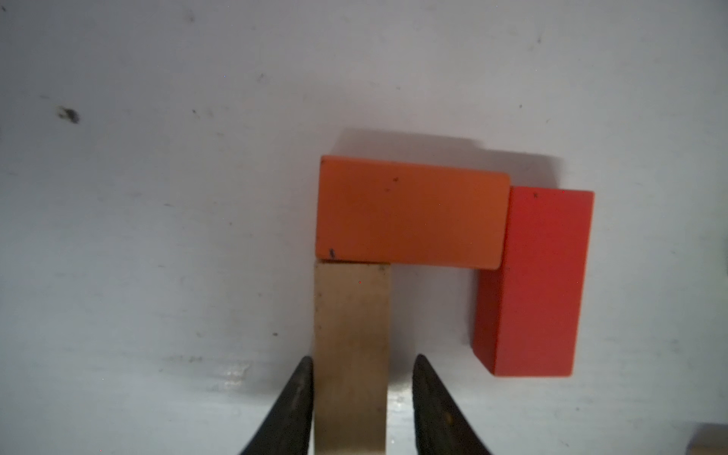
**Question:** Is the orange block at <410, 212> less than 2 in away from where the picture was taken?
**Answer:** no

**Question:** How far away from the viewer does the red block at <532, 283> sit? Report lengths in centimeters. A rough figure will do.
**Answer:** 8 cm

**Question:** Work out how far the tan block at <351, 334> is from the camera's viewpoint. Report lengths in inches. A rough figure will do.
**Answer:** 3 in

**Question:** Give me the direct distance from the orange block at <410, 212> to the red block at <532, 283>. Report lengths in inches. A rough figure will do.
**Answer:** 2 in

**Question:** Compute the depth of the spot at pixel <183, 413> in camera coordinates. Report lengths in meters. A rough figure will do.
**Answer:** 0.09 m

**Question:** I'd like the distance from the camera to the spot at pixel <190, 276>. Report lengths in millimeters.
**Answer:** 90 mm

